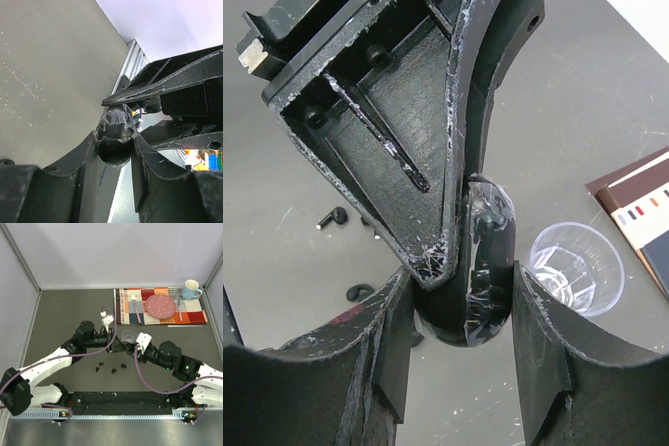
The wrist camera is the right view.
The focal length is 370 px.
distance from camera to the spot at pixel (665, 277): 40 centimetres
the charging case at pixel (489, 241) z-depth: 13 centimetres
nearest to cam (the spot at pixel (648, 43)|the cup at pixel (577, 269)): the cup at pixel (577, 269)
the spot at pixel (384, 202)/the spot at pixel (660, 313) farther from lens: the spot at pixel (660, 313)
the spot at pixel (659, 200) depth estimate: 45 centimetres
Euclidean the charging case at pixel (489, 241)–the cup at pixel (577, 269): 26 centimetres
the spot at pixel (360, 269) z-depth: 37 centimetres
